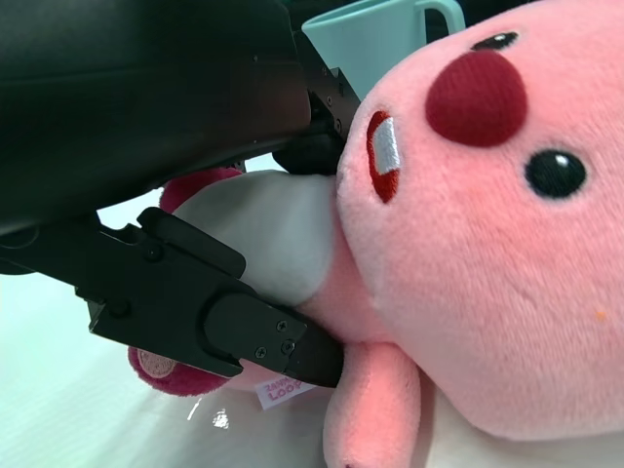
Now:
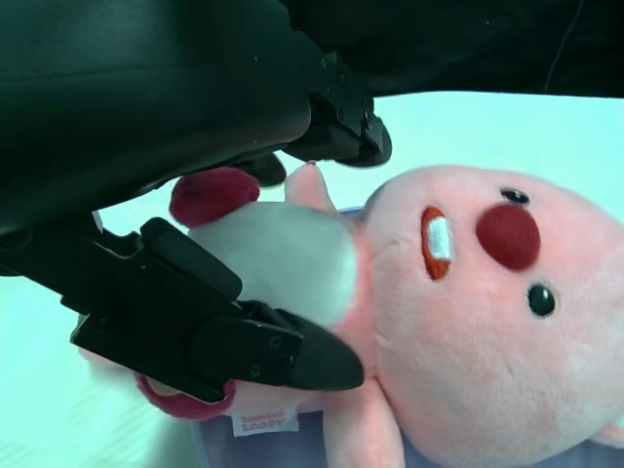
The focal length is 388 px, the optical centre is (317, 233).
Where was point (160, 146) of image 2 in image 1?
on the gripper
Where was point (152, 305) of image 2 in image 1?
on the gripper
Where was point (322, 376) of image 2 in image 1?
on the gripper
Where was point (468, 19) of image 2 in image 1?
out of view
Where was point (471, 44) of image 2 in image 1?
out of view
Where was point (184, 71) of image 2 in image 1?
on the gripper
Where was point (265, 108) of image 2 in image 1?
on the gripper
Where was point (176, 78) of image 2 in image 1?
on the gripper
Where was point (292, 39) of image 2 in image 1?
on the gripper
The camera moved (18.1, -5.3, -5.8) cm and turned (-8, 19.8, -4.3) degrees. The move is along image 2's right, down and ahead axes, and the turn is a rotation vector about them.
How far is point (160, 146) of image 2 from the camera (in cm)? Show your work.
Same point in image 1: it moves with the camera, so can't triangulate
Depth ~ 6.5 cm
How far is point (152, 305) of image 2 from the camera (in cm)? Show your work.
Same point in image 1: it moves with the camera, so can't triangulate
Depth ~ 8.6 cm
